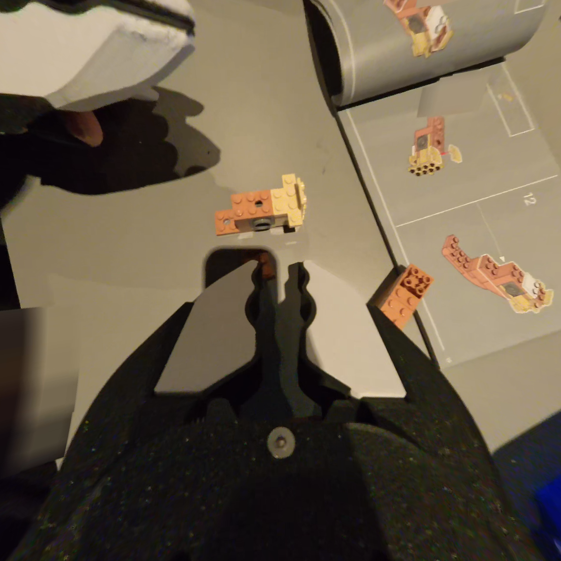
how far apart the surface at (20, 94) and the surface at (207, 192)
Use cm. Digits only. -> 9.2
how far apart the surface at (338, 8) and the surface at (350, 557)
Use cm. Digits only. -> 23.4
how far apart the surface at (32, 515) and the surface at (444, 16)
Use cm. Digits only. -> 37.8
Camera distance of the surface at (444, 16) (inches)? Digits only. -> 5.4
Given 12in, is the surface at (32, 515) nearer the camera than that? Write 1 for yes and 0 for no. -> 1
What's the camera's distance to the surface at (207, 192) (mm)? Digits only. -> 165
